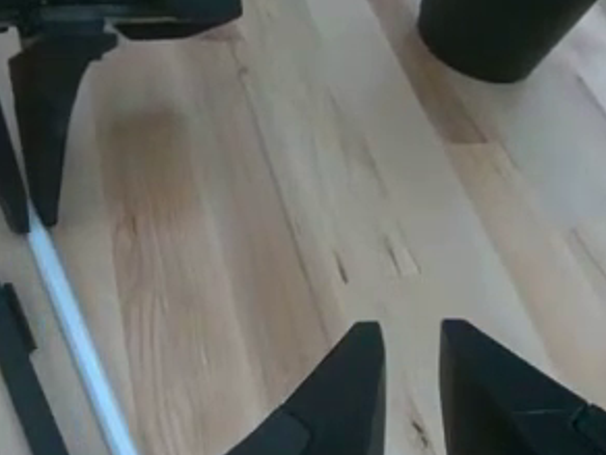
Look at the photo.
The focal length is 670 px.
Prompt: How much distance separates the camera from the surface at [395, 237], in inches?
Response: 12.4 in

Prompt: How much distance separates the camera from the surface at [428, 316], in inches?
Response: 11.5 in

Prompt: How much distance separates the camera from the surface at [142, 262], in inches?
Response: 11.0 in

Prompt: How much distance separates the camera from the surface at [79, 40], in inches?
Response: 10.0 in

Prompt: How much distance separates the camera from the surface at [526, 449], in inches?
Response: 2.6 in

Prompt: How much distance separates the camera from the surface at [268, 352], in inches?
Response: 10.5 in

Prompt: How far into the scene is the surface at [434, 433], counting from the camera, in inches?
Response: 10.2 in

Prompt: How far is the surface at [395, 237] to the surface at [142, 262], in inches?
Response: 4.5 in

